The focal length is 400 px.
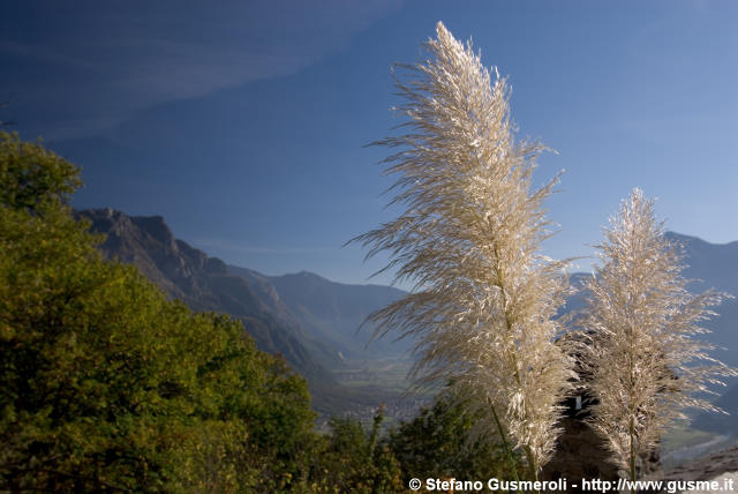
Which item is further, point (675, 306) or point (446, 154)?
point (675, 306)

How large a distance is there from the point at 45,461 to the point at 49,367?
2.72m

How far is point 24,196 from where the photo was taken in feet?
44.5

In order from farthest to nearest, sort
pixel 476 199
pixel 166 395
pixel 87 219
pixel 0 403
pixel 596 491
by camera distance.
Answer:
pixel 87 219, pixel 166 395, pixel 0 403, pixel 596 491, pixel 476 199

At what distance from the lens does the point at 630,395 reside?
3146 millimetres

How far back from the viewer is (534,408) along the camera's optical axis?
8.06 ft

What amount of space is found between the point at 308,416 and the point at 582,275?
56.6 ft

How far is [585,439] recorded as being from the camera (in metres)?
6.18

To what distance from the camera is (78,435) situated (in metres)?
6.94

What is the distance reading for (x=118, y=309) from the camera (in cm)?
841

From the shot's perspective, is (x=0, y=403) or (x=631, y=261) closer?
(x=631, y=261)

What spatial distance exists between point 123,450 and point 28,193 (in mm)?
10477

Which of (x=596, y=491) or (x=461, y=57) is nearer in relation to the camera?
(x=461, y=57)

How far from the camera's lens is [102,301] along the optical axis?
816 cm

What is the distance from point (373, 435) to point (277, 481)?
243 centimetres

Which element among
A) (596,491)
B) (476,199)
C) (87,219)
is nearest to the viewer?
(476,199)

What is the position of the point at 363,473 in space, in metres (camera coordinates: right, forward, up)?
(-0.10, 7.72, -4.33)

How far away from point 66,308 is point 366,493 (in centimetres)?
659

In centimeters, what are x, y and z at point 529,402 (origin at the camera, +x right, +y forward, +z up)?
(98, 246, -94)

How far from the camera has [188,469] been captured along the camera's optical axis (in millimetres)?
7855

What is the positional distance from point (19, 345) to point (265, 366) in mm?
16838

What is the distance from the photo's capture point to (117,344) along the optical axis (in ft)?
26.9

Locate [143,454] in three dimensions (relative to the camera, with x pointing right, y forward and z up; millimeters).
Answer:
(-4540, 8133, -4168)
